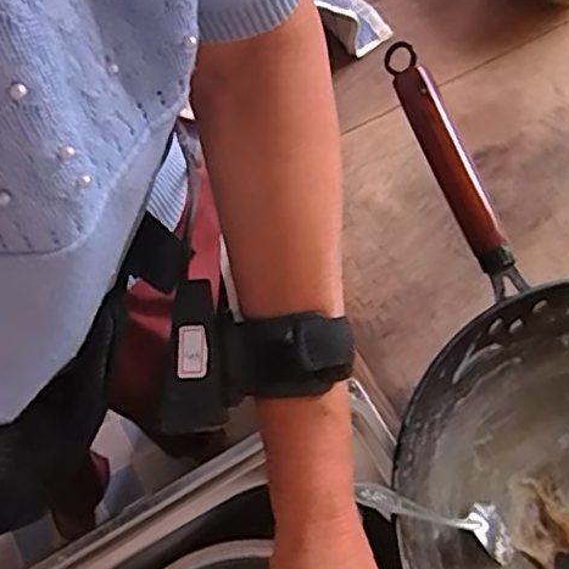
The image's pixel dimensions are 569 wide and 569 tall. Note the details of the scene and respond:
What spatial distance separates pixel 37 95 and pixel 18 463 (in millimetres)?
224

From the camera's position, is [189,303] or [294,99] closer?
[294,99]

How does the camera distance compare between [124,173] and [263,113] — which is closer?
[124,173]

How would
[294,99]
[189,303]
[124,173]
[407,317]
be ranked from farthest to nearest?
[407,317], [189,303], [294,99], [124,173]

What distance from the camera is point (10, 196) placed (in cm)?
22.9

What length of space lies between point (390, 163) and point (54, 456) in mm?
405

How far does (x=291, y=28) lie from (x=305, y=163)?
60 mm

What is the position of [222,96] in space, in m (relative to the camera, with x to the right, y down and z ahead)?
(-0.029, -0.087, 0.324)

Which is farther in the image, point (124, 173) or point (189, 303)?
point (189, 303)

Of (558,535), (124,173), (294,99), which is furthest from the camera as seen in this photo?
(558,535)

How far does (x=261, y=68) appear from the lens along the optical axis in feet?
1.014

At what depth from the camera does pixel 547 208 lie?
643mm

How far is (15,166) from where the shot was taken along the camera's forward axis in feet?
0.723

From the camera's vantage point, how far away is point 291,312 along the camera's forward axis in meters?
0.320

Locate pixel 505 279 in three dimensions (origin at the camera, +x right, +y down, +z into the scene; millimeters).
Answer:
(160, -4, 521)

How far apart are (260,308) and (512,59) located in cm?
50.6

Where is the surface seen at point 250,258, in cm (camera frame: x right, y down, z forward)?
(-1.6, -1.2, 33.2)

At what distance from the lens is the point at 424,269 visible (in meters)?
0.622

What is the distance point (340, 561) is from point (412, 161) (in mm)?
420

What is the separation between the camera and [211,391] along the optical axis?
33.8cm

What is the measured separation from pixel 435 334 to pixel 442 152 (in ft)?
0.504

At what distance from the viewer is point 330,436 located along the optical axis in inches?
12.65

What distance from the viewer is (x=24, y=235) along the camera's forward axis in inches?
9.96
